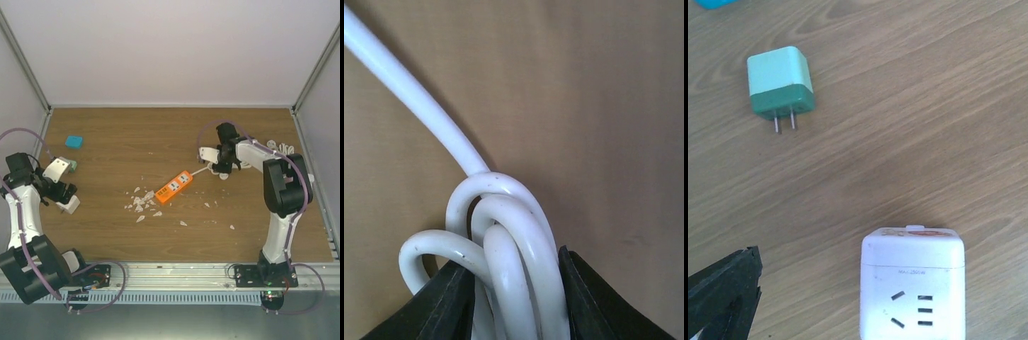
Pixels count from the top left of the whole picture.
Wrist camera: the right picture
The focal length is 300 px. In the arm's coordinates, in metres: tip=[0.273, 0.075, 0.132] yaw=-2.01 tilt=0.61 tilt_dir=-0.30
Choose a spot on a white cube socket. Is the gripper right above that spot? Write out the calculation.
White cube socket: at (913, 286)
Where the gripper would land: (911, 243)
Gap right in the picture: about 0.001 m
Gap up in the picture: about -0.022 m
Picture right, in the arm's axes = (cos(yaw), sin(yaw)) = (cos(-2.01), sin(-2.01)) = (-0.425, -0.905)
Picture up, in the arm's axes = (-sin(yaw), cos(yaw)) = (0.905, -0.425)
Move = gap right * picture right + gap up * picture up = 0.001 * (-0.425, -0.905) + (-0.022) * (0.905, -0.425) = (-0.020, 0.008) m
Goal = tip + move = (0.273, 0.075) + (-0.020, 0.008) = (0.253, 0.083) m
Length of the move = sqrt((-0.020)^2 + 0.008^2) = 0.022 m
Lined up (within 0.02 m)? 0.022 >= 0.02, so no
